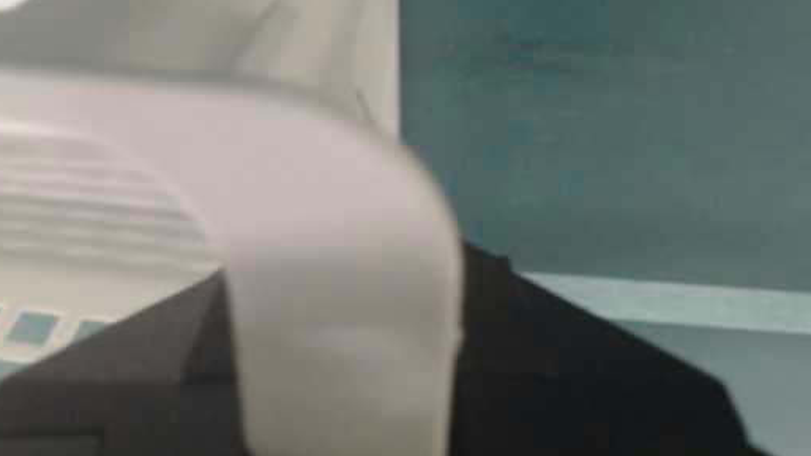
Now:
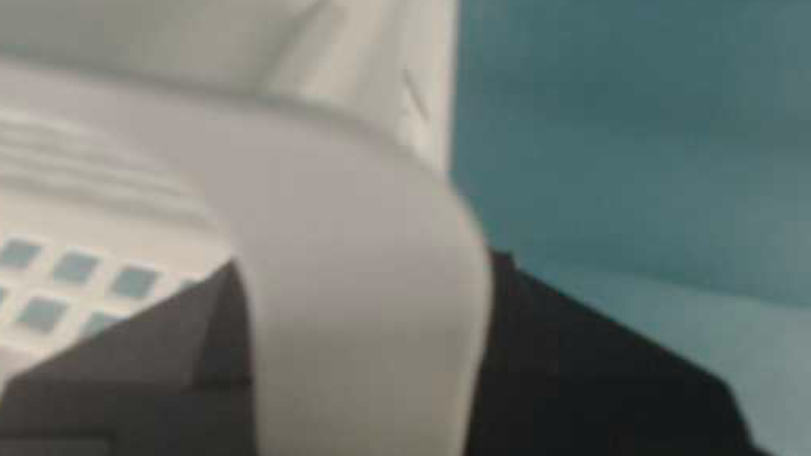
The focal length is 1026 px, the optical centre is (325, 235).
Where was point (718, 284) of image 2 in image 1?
out of view
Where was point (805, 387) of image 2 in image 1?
out of view
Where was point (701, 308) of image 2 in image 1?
out of view
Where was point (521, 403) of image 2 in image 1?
on the gripper
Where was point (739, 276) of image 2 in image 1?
out of view
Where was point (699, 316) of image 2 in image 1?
out of view
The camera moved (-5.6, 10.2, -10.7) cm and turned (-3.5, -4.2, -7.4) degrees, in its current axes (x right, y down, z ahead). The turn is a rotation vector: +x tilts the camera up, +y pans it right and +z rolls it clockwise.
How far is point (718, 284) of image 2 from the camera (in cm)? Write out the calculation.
In image 1: out of view, so can't triangulate
Depth ≈ 42.2 cm
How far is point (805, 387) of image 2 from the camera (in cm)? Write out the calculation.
In image 1: out of view, so can't triangulate
Depth ≈ 44.2 cm
